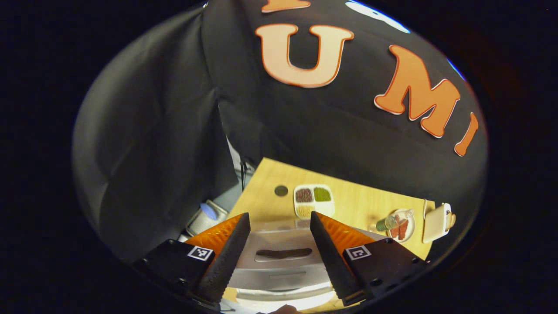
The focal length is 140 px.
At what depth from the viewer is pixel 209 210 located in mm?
1040

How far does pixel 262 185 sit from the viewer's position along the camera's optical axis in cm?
58.5

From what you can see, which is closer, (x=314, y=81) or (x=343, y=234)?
(x=343, y=234)

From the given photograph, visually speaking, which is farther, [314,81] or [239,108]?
[239,108]

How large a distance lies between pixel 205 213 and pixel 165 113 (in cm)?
101.1

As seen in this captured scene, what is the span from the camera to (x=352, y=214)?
48.2 centimetres

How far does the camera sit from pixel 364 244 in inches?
2.78

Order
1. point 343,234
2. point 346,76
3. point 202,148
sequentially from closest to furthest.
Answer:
point 343,234
point 346,76
point 202,148

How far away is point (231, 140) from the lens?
90.3 cm

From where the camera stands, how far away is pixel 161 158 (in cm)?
45.2

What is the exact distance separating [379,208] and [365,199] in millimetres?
94

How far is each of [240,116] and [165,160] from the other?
18.40 inches

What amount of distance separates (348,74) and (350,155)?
361 millimetres

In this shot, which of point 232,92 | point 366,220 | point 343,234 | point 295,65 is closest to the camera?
point 343,234

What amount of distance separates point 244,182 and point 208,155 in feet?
2.210

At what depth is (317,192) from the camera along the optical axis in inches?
21.58

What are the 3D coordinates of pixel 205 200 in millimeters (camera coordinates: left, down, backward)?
(607, 390, -971)

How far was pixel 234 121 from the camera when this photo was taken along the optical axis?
0.752 m

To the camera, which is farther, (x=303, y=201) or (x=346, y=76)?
(x=303, y=201)

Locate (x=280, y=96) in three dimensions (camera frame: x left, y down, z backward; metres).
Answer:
(-0.003, -0.275, -0.500)

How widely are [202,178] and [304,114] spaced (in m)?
0.760

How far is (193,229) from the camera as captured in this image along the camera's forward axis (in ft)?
2.911

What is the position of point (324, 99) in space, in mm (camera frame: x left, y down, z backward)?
(-152, -227, -418)
